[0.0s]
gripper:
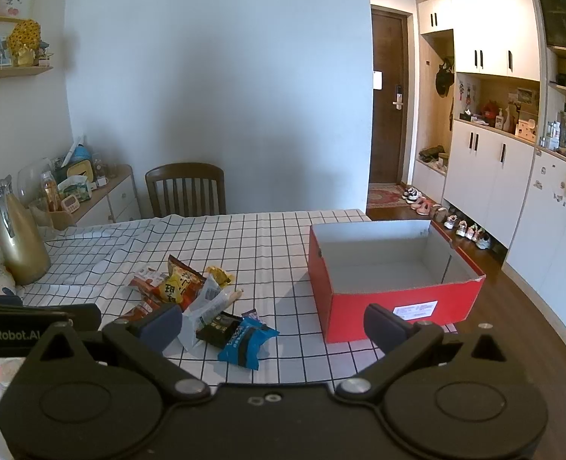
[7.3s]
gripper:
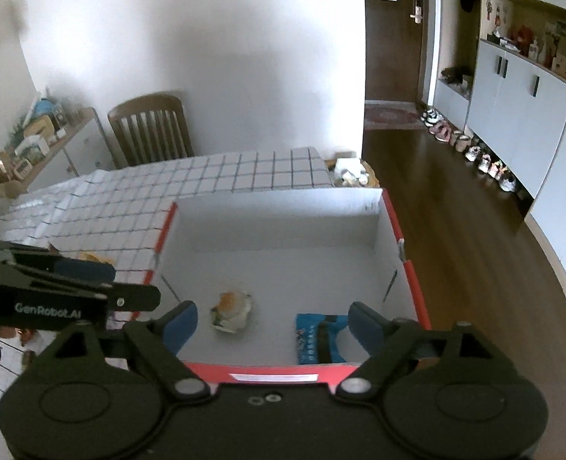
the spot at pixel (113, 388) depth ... 47 millimeters.
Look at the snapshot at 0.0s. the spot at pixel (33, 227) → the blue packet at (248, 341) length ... 669 millimeters.
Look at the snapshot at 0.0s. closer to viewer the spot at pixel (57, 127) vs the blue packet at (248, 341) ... The blue packet at (248, 341).
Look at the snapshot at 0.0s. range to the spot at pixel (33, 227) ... 539 millimeters.
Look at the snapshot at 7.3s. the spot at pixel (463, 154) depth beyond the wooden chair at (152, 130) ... 750 millimeters.
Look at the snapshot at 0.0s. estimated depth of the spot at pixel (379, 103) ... 2772 millimeters.
